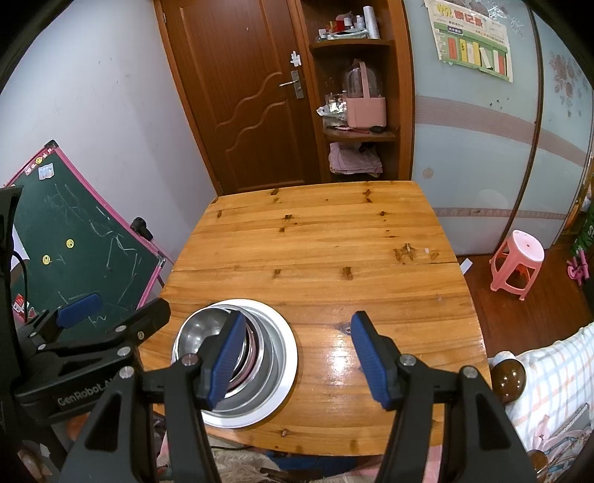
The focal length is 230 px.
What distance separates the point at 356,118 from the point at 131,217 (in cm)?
115.9

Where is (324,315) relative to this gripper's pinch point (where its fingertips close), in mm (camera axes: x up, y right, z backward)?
(-63, 43, -239)

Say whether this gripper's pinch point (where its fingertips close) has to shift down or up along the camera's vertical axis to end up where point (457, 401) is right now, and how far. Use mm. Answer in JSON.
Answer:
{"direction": "down", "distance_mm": 18}

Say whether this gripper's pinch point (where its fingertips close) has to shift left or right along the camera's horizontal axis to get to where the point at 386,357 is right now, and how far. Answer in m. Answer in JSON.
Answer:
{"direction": "right", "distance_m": 0.036}

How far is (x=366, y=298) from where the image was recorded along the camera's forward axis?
0.375m

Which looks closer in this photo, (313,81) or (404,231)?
(404,231)

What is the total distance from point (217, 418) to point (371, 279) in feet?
1.142

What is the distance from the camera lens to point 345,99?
0.802 m

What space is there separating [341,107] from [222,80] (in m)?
0.800

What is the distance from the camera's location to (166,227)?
1.169 meters

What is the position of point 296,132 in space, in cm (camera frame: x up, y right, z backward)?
(82.3, -0.9, -135.3)

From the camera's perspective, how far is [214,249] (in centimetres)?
53.9

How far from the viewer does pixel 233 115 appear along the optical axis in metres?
1.278

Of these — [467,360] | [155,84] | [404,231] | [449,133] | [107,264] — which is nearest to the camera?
[467,360]

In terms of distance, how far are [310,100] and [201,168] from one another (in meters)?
0.925

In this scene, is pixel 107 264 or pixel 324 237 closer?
pixel 324 237

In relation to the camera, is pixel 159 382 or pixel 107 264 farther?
pixel 107 264

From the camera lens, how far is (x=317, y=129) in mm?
1312

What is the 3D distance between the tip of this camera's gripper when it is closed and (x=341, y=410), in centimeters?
22.6

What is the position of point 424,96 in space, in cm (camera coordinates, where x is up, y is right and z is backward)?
(58.5, 46.5, -58.0)

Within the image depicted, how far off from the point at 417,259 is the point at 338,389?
0.286 metres

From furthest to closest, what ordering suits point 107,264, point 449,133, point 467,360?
1. point 449,133
2. point 107,264
3. point 467,360

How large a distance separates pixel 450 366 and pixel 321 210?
17.90 inches

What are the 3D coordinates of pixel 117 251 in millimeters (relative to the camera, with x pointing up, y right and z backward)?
(16, -610, -594)

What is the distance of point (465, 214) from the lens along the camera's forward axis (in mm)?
935

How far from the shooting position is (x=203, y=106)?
1217 mm

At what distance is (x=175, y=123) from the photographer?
3.762 feet
